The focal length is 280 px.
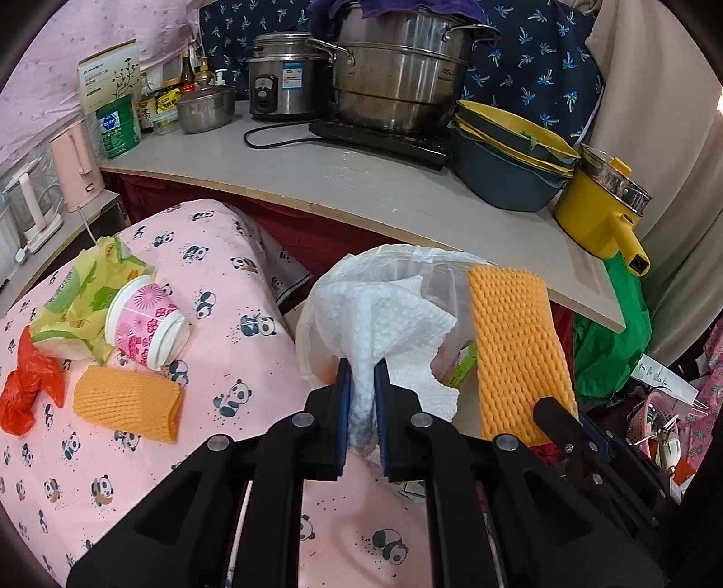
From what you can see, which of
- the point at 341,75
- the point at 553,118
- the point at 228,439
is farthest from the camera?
the point at 553,118

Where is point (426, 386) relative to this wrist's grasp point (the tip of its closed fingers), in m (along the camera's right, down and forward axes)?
(0.035, 0.016, 0.013)

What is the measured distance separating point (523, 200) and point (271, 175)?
1.340ft

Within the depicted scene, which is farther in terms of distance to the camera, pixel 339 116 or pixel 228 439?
pixel 339 116

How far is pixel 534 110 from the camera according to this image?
19.11 inches

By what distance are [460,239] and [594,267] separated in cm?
27.0

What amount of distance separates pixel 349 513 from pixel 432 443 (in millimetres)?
144

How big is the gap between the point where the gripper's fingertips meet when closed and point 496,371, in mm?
87

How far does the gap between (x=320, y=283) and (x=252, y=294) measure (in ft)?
0.236

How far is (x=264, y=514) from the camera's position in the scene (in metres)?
0.042

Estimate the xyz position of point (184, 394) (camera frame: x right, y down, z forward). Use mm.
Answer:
(-157, 88, 196)

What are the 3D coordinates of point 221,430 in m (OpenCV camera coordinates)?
(-0.112, 0.109, 0.180)

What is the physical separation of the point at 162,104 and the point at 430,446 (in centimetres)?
115.5

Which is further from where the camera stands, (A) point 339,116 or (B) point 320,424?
(A) point 339,116

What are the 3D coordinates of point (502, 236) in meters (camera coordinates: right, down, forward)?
(0.198, -0.081, 0.351)

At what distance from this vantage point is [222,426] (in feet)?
0.599

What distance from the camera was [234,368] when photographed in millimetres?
216

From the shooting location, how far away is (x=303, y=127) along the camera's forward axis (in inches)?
22.57

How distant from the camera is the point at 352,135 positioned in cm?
46.2

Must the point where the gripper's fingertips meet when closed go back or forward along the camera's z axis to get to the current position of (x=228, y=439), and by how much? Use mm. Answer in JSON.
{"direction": "back", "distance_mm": 64}

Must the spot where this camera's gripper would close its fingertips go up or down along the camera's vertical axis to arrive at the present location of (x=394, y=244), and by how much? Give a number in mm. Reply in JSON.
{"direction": "up", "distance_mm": 91}

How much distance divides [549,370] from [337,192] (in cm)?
33.5

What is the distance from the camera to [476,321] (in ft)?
0.575

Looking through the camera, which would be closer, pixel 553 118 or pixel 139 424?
pixel 139 424

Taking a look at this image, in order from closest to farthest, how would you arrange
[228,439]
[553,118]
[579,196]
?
[228,439] < [579,196] < [553,118]

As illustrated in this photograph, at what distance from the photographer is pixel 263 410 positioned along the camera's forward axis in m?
0.195

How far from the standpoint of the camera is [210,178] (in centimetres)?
38.6
